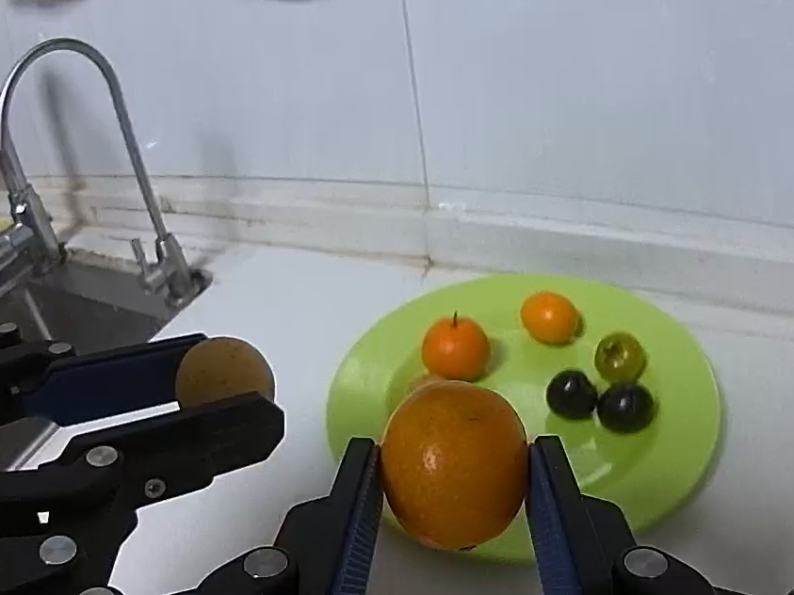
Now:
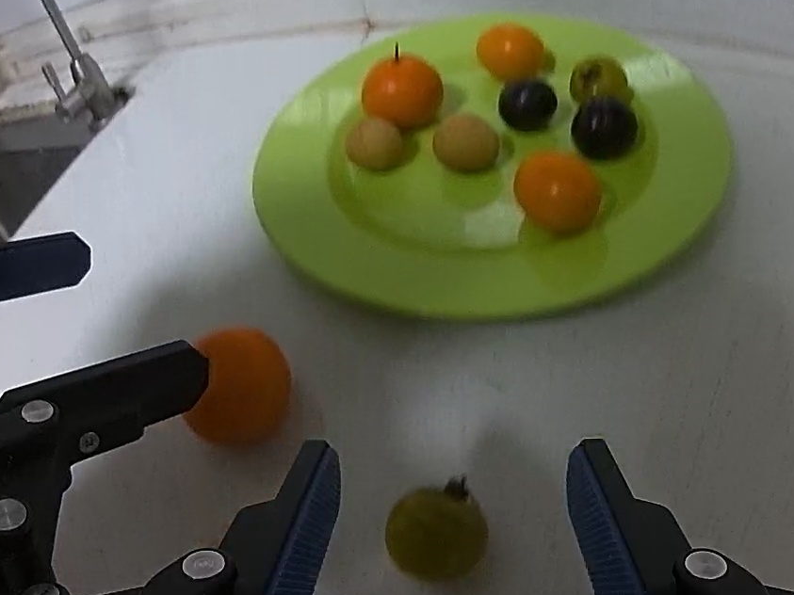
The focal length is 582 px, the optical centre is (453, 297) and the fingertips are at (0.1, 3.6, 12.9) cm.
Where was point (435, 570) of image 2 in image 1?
out of view
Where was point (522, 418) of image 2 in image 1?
out of view
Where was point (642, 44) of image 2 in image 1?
[661, 314]
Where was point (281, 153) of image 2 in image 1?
[351, 388]
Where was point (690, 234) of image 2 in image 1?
[679, 498]
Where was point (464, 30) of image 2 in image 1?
[513, 289]
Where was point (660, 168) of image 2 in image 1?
[662, 438]
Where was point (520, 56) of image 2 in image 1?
[557, 324]
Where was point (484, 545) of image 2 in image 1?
out of view
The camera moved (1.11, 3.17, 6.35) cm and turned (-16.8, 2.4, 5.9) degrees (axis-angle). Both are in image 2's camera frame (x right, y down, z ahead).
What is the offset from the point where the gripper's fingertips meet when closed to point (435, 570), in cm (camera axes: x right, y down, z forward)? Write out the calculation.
Same point in image 1: out of view, so can't triangulate
Estimated depth ≈ 14.4 cm
Right of the camera ≈ -0.5 cm
Down from the camera ≈ 7.4 cm
From the fingertips = (right, down, depth) - fingertips = (-0.5, 7.4, 14.4) - (0.1, 3.6, 12.9) = (-0.6, 3.8, 1.5) cm
Between the fingers? no
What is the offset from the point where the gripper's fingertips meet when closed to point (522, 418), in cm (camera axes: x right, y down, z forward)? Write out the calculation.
Same point in image 1: out of view, so can't triangulate
Estimated depth ≈ 18.5 cm
Right of the camera = (x - centre x) · depth / focal length = (522 - 453) · 18.5 / 582 = 2.2 cm
Down from the camera = (y - centre y) · depth / focal length = (418 - 297) · 18.5 / 582 = 3.8 cm
From the fingertips = (right, down, depth) - fingertips = (2.2, 3.8, 18.5) - (0.1, 3.6, 12.9) = (2.1, 0.2, 5.6) cm
Between the fingers? no
